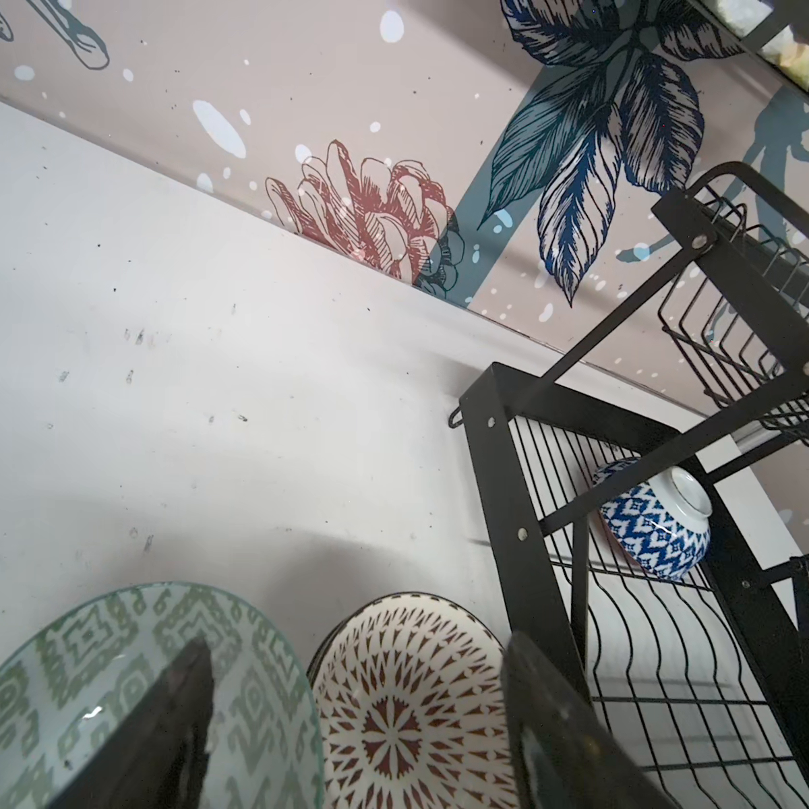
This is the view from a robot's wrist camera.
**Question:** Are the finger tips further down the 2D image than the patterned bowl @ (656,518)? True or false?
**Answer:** True.

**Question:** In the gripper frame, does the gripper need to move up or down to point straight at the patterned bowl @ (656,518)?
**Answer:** In the tool frame, the vertical direction toward the patterned bowl @ (656,518) is down.

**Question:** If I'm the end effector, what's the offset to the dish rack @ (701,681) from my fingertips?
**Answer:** The dish rack @ (701,681) is 28.6 centimetres to the right, 27.6 centimetres down and 17.0 centimetres forward.

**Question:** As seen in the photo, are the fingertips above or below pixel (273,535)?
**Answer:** The fingertips appear below pixel (273,535) in the photo.

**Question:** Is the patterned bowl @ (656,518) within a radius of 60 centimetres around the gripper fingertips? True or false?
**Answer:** True

